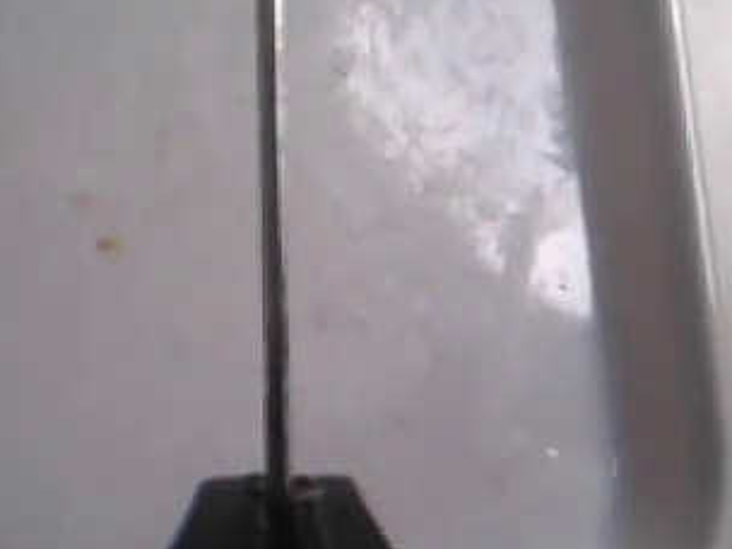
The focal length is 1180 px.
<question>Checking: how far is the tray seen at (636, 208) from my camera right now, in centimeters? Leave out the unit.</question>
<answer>19.8</answer>
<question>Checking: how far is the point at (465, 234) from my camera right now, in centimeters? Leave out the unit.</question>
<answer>17.7</answer>
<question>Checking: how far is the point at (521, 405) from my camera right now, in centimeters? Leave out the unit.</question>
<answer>18.5</answer>
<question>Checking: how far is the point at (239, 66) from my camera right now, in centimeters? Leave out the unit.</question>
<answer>15.0</answer>
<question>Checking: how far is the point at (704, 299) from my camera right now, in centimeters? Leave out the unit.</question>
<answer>20.3</answer>
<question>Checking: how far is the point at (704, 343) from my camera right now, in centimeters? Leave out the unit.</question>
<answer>20.4</answer>
